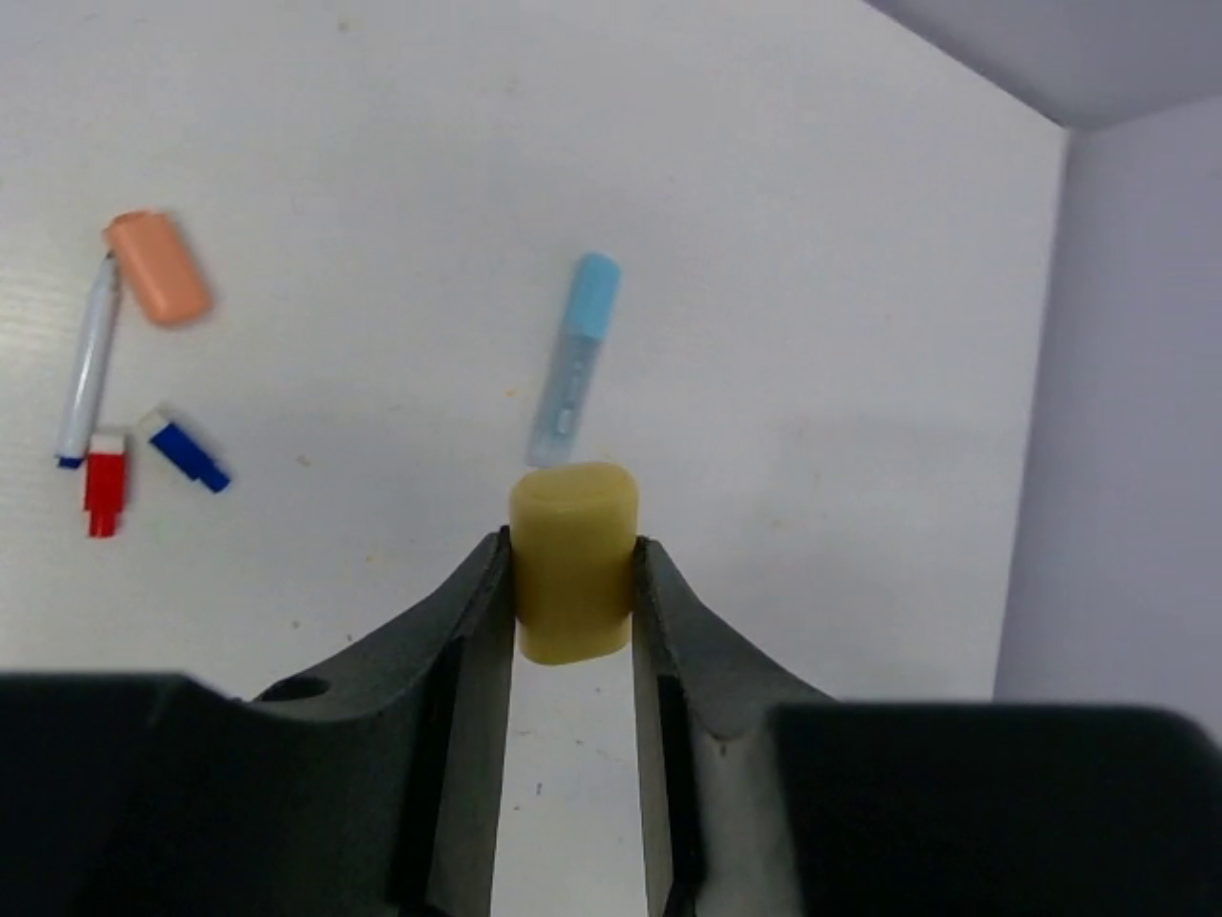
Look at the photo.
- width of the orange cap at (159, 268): 1 inch.
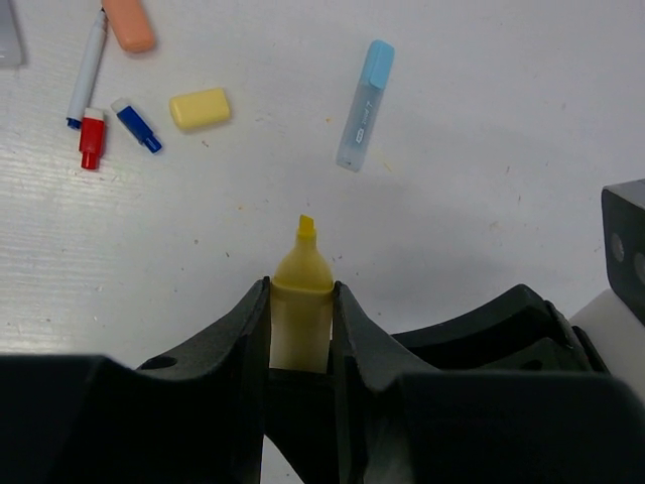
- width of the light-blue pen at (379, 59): 1 inch.
